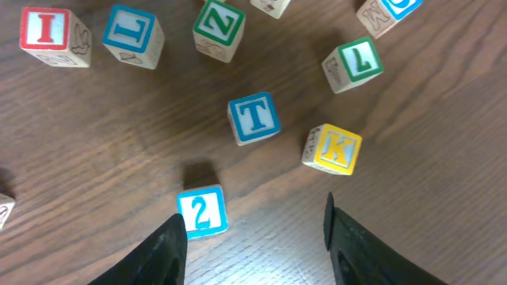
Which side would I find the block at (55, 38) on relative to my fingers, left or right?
left
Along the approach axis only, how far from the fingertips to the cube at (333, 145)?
93 mm
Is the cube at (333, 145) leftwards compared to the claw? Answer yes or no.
no
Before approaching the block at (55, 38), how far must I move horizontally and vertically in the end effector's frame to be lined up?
left 131 mm, up 63 mm
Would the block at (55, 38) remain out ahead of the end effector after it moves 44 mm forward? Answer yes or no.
yes
